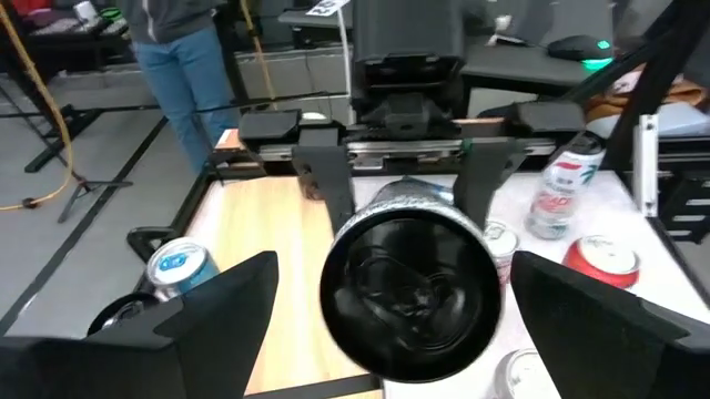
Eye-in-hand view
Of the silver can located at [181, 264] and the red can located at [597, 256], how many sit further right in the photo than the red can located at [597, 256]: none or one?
None
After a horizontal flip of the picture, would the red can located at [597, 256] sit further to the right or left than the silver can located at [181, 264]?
Left
